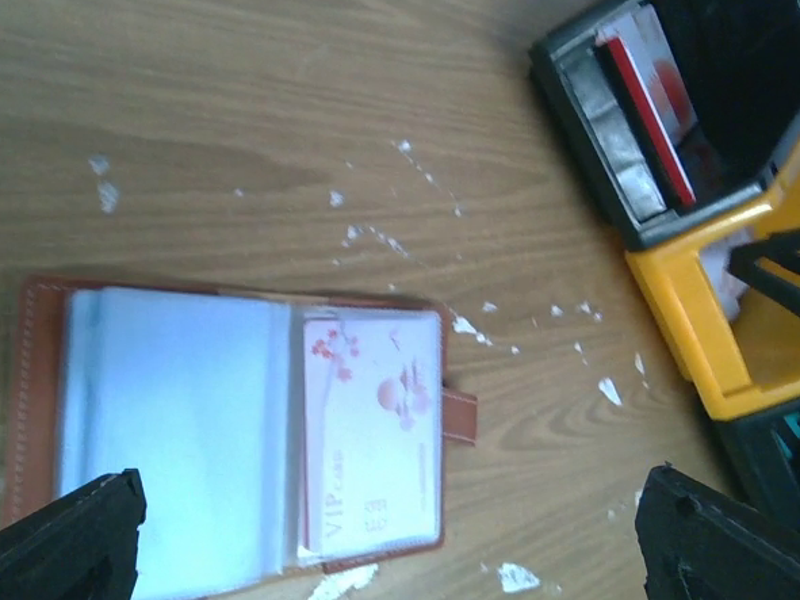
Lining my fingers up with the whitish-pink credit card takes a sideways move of 6 mm left.
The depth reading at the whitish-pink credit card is 204 mm.
